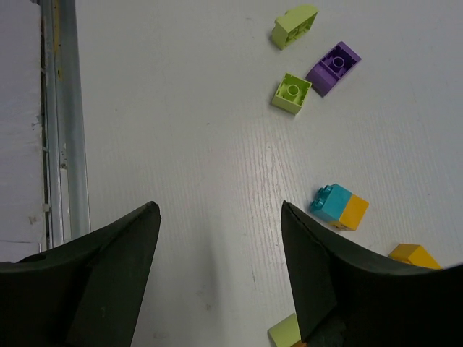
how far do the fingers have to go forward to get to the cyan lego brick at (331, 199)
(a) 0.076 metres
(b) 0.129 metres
a

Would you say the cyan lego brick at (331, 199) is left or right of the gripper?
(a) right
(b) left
a

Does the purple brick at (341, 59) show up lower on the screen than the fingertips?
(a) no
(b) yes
a

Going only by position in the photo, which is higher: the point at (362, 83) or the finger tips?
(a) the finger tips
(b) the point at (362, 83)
b

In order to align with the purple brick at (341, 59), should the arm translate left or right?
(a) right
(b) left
a

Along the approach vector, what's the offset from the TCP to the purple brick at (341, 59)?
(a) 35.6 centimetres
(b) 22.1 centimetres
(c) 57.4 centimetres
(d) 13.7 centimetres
b

